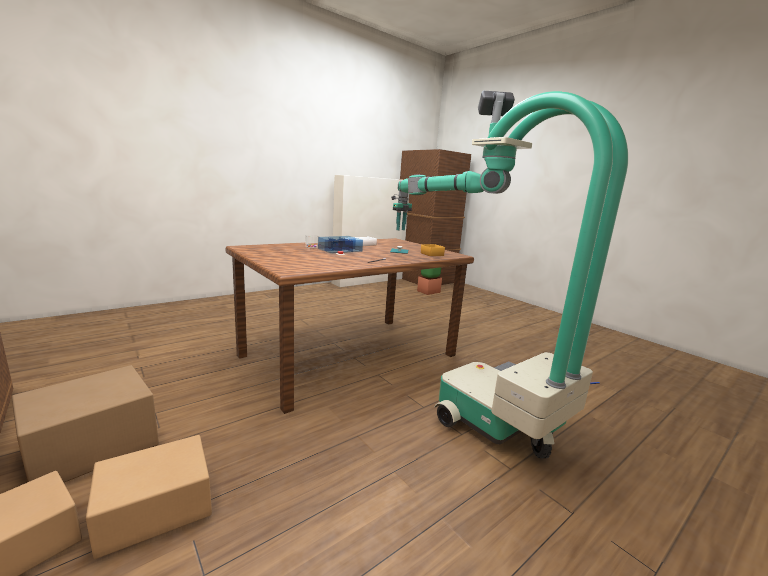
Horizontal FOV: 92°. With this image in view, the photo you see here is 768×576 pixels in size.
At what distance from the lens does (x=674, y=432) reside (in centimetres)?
199.8

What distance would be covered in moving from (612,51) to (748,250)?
2.000m

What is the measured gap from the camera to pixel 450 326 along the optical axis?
266.3 centimetres

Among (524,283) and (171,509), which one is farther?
(524,283)

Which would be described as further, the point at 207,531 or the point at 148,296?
the point at 148,296

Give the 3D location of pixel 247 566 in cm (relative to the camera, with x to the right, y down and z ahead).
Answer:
(-43.0, 87.8, 116.4)

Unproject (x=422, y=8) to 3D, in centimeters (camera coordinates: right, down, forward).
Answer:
(36.3, -263.5, 348.1)

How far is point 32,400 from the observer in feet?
4.855

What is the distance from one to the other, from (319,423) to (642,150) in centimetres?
340.8

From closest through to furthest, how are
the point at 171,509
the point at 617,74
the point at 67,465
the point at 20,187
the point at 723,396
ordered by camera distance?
the point at 171,509 < the point at 67,465 < the point at 723,396 < the point at 20,187 < the point at 617,74

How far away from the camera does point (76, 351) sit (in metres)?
2.417

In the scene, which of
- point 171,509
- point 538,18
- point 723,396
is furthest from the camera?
point 538,18

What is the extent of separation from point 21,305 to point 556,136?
4.876m

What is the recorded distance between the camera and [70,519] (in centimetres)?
116.6

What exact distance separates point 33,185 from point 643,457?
13.811 ft

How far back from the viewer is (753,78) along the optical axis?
2.603m

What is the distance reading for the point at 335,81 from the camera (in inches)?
152.77

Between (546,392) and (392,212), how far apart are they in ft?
10.866

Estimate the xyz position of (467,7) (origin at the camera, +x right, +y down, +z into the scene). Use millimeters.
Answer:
(769, -2585, 3402)

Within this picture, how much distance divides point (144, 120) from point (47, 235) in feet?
3.778

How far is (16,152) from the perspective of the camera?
259.0 cm

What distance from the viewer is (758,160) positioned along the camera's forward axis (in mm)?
2631
